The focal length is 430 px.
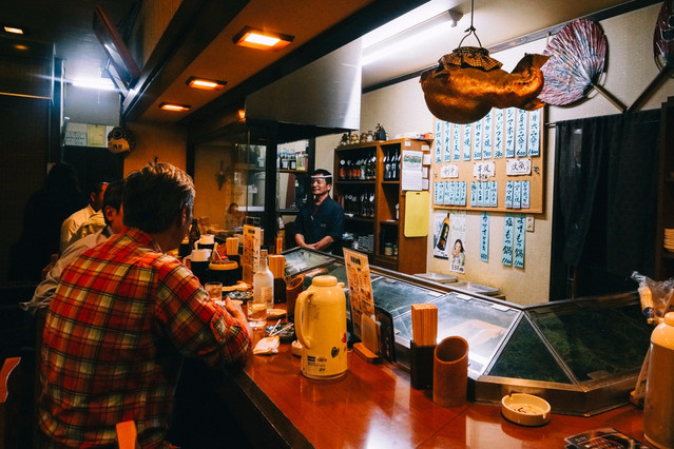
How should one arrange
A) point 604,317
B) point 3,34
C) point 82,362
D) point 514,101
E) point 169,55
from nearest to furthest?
point 82,362 < point 604,317 < point 514,101 < point 169,55 < point 3,34

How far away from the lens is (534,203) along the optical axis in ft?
13.9

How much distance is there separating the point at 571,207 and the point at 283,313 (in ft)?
9.67

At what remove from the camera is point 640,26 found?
134 inches

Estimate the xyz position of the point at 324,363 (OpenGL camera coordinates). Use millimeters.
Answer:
(-42, -460, -1430)

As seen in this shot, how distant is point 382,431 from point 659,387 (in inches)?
26.7

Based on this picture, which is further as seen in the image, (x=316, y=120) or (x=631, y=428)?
(x=316, y=120)

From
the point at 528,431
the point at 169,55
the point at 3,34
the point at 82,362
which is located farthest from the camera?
the point at 3,34

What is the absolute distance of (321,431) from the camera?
1123 millimetres

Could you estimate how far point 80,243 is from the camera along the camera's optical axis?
9.17 feet

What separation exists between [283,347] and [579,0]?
374cm

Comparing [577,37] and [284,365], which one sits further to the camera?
[577,37]

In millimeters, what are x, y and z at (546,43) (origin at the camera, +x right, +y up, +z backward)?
(1992, 1717, -4094)

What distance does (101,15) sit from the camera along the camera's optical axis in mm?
3588

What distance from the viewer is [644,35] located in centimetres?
339

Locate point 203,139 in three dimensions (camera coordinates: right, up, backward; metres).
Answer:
(-1.62, 1.03, -5.23)

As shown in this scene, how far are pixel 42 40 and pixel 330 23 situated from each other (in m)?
5.09

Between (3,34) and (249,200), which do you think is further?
(3,34)

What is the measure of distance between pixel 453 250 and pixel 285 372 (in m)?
4.05

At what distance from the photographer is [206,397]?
2314mm

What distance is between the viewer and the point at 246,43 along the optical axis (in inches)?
98.3

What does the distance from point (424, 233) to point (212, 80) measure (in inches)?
128

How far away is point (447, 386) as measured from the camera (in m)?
1.24
